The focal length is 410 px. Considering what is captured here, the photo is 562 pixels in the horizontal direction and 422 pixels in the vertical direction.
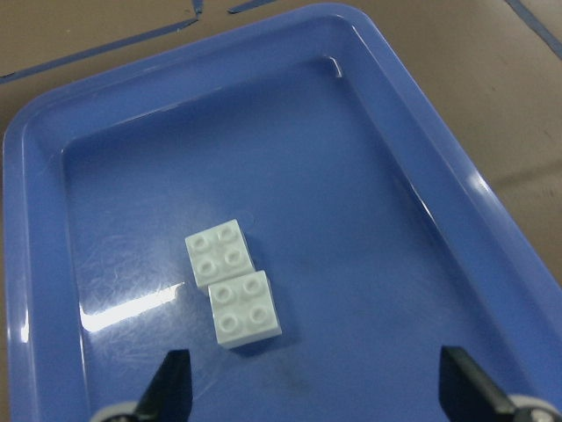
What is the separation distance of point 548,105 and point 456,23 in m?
0.100

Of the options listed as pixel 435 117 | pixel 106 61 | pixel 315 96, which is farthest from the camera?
pixel 106 61

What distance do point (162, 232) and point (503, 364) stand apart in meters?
0.208

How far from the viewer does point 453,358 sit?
0.442ft

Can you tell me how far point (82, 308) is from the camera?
0.243m

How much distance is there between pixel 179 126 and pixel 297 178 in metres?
0.101

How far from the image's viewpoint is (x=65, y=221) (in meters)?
0.272

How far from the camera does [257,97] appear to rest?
1.003 feet

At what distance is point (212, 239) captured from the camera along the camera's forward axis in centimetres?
23.4

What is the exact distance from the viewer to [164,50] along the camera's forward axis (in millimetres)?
345

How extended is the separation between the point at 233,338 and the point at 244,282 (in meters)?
0.029

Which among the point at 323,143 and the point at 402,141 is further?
the point at 323,143

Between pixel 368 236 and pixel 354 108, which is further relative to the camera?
pixel 354 108

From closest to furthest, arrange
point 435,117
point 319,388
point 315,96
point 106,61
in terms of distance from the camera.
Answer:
point 319,388, point 435,117, point 315,96, point 106,61

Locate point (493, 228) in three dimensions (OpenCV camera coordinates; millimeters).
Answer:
(105, 10, 205)

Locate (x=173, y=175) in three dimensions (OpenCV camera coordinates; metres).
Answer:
(-0.078, -0.023, 0.281)

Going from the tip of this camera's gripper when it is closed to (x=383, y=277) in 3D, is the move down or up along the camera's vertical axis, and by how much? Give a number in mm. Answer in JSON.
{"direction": "up", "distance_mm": 21}

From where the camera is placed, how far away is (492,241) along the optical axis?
0.673 feet

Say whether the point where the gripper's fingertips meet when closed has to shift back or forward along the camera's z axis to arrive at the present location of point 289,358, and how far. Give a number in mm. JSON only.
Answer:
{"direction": "forward", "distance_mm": 58}

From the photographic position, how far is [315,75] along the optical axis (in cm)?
30.9

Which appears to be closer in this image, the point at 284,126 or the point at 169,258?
the point at 169,258

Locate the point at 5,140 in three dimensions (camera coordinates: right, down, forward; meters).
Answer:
(-0.189, -0.046, 0.272)

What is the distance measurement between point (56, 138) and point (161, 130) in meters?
0.076

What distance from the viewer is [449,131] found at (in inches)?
9.18

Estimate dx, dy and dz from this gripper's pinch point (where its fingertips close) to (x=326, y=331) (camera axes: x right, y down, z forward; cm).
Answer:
(1.1, 0.7, 6.2)

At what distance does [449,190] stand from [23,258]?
9.59 inches

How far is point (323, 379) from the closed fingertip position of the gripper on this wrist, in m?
0.059
